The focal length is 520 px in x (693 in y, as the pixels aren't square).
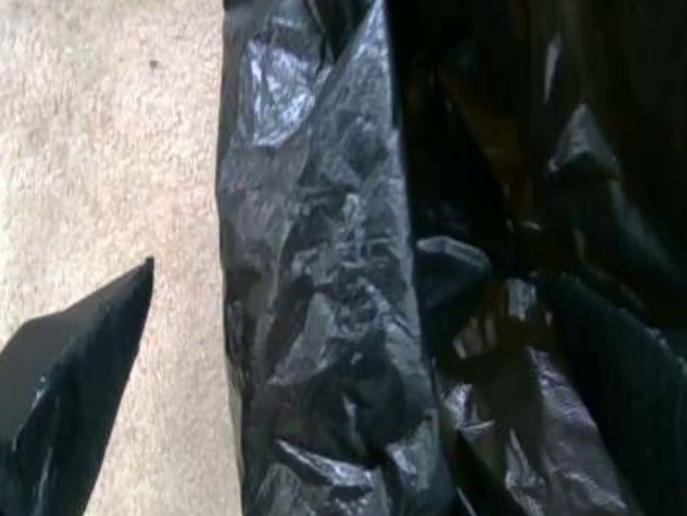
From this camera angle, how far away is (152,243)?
14.84 inches

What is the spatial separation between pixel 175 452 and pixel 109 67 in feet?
0.740

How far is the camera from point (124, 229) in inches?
14.92

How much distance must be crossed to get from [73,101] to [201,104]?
0.105 metres

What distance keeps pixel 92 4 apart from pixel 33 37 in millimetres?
53

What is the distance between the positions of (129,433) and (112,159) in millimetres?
156

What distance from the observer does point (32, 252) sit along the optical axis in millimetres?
383

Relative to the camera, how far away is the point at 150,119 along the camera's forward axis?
383 millimetres

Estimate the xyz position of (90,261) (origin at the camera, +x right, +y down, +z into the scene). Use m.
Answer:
(-0.194, 0.002, 0.379)

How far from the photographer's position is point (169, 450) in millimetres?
366

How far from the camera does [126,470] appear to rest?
367 mm

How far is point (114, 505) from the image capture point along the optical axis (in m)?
0.365

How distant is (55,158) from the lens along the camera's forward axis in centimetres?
38.7

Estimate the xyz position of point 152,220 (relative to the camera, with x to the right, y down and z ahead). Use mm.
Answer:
(-144, -21, 378)

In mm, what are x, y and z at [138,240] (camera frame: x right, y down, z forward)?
(-155, -10, 378)

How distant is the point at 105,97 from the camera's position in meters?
0.387

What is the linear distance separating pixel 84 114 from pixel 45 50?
2.05 inches

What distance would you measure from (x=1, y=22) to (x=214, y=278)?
0.235 m
